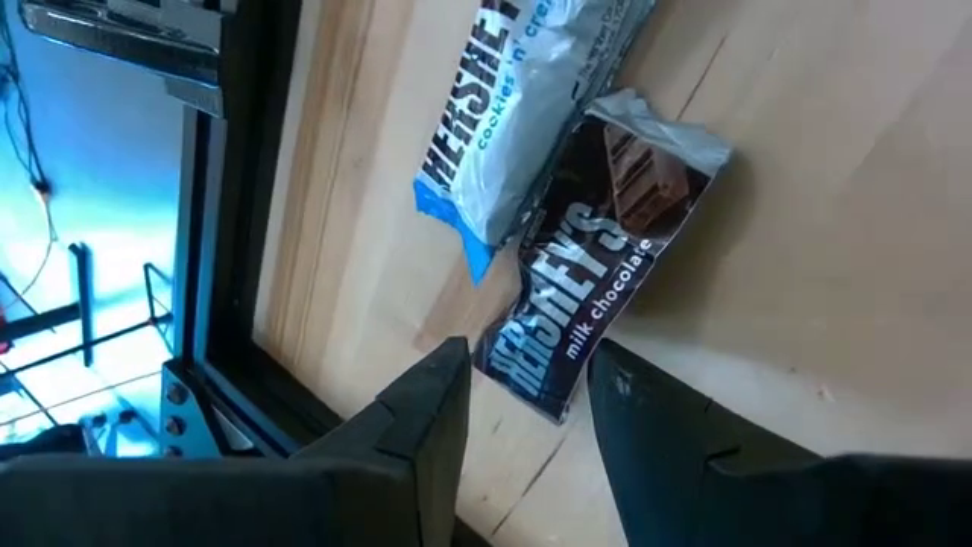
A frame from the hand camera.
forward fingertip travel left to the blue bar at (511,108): 1.0 cm.
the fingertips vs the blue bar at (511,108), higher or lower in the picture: Lower.
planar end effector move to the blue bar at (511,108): Left by 0.6 cm, up by 5.4 cm.
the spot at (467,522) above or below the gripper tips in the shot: Below.
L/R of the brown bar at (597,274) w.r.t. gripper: Right.
